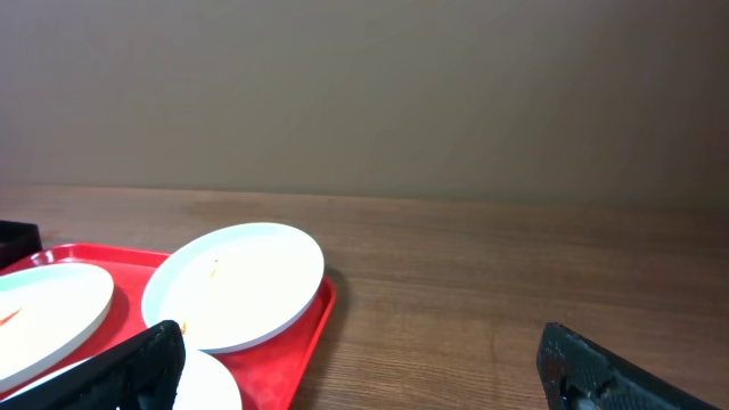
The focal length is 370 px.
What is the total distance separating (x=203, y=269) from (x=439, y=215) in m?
0.34

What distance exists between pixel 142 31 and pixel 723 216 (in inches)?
36.98

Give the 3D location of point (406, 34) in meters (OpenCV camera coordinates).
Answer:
(0.066, -0.247, 0.538)

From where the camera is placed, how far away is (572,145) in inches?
22.30

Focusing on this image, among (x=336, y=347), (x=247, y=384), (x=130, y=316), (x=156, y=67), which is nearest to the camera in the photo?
(x=247, y=384)

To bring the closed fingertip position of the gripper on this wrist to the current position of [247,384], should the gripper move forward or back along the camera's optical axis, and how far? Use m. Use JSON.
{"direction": "forward", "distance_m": 0.205}

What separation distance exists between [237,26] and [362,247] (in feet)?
1.29

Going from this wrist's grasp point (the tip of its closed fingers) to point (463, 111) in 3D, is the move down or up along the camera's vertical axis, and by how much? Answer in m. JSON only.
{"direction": "up", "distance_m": 0.178}

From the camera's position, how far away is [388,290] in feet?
1.34

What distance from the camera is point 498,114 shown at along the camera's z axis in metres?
0.56

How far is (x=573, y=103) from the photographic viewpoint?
542mm

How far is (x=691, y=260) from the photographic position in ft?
1.45

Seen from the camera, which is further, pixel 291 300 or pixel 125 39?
pixel 125 39

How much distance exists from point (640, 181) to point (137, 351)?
699 mm

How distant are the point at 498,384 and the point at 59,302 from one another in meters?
0.45

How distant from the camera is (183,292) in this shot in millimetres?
394

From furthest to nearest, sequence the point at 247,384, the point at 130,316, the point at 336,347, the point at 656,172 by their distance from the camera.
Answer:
the point at 656,172, the point at 130,316, the point at 336,347, the point at 247,384

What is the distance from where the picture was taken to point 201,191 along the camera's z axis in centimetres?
68.3

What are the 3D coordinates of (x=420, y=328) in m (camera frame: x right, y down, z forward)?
(0.057, 0.120, 0.355)

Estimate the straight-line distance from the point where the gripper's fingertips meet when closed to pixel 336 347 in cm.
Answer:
26.0

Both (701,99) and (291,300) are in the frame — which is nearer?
(291,300)

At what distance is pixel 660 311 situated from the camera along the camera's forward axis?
14.39 inches

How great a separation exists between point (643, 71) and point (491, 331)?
1.450 ft

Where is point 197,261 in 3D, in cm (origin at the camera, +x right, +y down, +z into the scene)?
(-19.2, 6.8, 43.2)

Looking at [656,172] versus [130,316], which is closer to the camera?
[130,316]

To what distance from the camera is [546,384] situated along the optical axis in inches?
3.60

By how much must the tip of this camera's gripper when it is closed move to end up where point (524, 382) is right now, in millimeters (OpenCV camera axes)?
(132, 110, 202)
